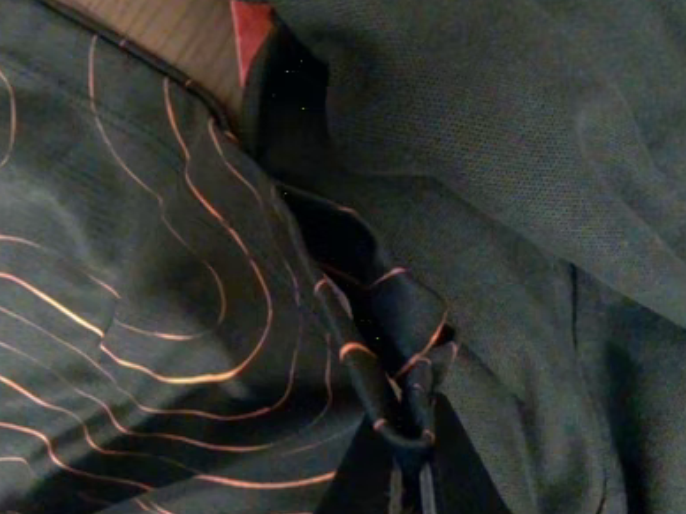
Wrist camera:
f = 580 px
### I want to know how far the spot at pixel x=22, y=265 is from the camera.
171 mm

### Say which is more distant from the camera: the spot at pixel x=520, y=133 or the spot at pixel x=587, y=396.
the spot at pixel x=587, y=396

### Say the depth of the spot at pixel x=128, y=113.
167 mm

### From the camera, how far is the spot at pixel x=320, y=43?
114 mm

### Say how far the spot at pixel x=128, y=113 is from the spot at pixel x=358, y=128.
84 mm

